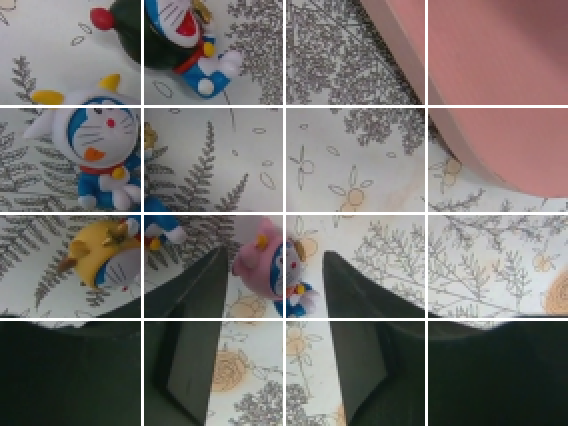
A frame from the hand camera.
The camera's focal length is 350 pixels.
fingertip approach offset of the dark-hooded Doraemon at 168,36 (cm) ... 3.7
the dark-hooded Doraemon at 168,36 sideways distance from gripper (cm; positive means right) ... -3.4
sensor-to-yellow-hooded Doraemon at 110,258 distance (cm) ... 12.8
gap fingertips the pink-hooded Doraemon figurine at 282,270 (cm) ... 0.7
